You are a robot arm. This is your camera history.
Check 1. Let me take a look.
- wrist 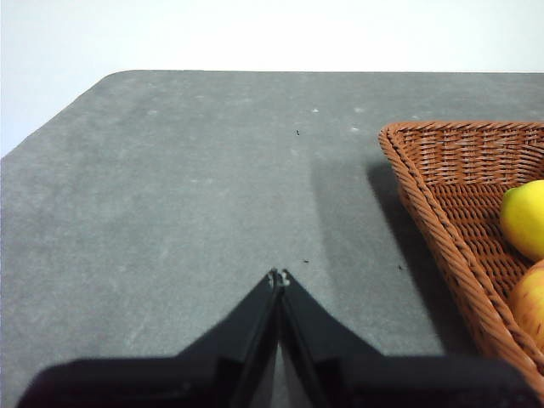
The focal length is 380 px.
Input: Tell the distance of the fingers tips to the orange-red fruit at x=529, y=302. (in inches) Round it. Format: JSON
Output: {"result_in": 6}
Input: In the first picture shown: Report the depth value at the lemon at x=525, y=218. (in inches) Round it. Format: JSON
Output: {"result_in": 11}
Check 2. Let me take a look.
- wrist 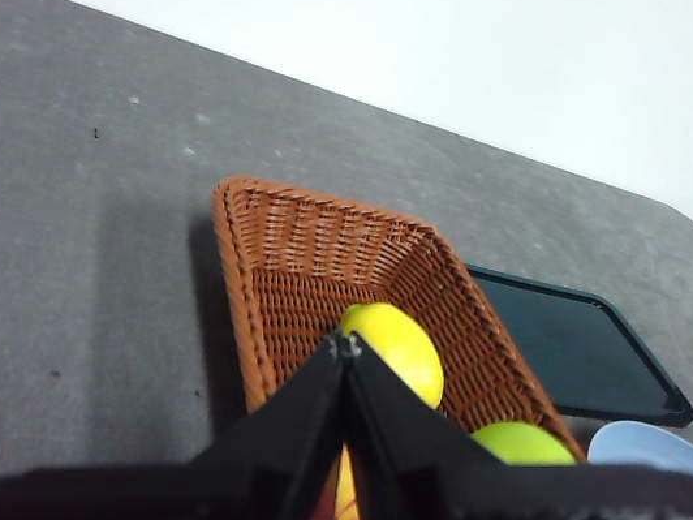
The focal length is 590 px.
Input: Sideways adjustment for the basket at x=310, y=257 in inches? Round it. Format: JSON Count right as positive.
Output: {"right_in": -1}
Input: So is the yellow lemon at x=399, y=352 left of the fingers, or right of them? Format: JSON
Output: {"result": "right"}
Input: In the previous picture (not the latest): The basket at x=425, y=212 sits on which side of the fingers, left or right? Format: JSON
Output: {"result": "right"}
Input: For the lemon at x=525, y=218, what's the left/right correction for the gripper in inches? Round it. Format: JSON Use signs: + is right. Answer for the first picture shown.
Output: {"right_in": 7}
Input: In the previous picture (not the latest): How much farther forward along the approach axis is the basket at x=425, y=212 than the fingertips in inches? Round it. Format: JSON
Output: {"result_in": 5}
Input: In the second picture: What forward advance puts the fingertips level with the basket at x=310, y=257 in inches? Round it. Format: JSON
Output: {"result_in": 12}
